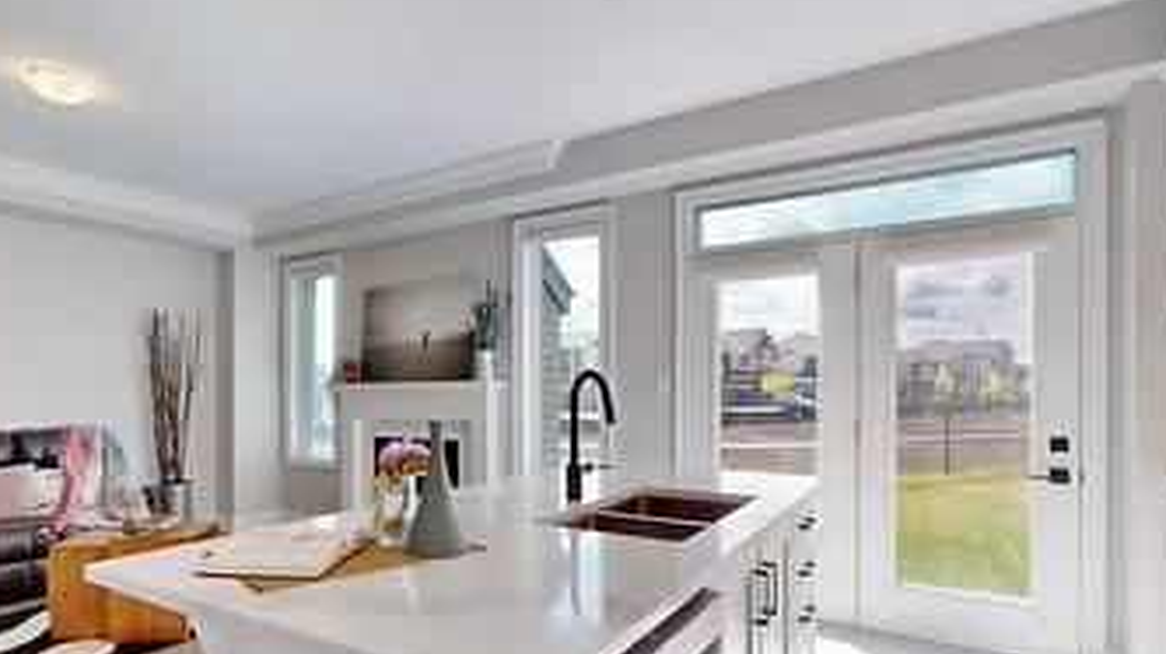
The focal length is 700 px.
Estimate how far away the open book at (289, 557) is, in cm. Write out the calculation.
Endpoints: (201, 558), (354, 552)
Actual size ≈ 31.4 cm
Size in the image = √((354 − 201)² + (558 − 552)²) = 153 px
Depth = focal length × actual size / size in the image = 700 × 31.4 / 153 = 143.7 cm
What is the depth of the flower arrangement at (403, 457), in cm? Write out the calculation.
Endpoints: (378, 458), (430, 458)
Actual size ≈ 12.9 cm
Size in the image = 430 − 378 = 52 px
Depth = focal length × actual size / size in the image = 700 × 12.9 / 52 = 173.7 cm
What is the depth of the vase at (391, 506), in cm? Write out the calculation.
Endpoints: (395, 477), (393, 544)
Actual size ≈ 15.7 cm
Size in the image = √((395 − 393)² + (544 − 477)²) = 67 px
Depth = focal length × actual size / size in the image = 700 × 15.7 / 67 = 164.0 cm
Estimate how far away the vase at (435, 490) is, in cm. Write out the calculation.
Endpoints: (430, 422), (460, 555)
Actual size ≈ 29.0 cm
Size in the image = √((460 − 430)² + (555 − 422)²) = 136 px
Depth = focal length × actual size / size in the image = 700 × 29.0 / 136 = 149.3 cm
